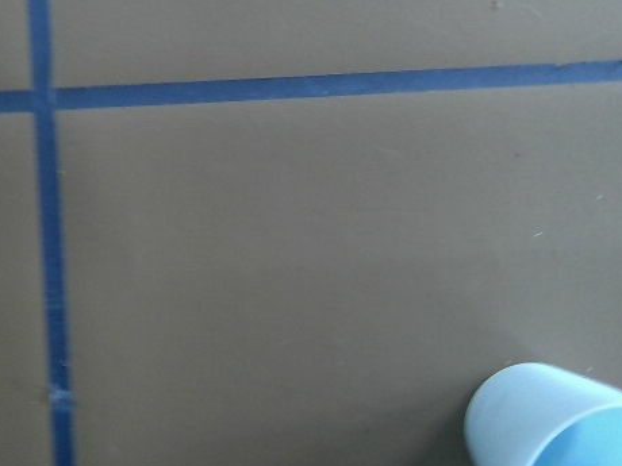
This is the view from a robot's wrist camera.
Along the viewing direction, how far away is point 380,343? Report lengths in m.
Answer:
0.293
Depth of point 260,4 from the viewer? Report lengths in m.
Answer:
0.280
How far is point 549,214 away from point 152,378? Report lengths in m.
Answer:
0.198
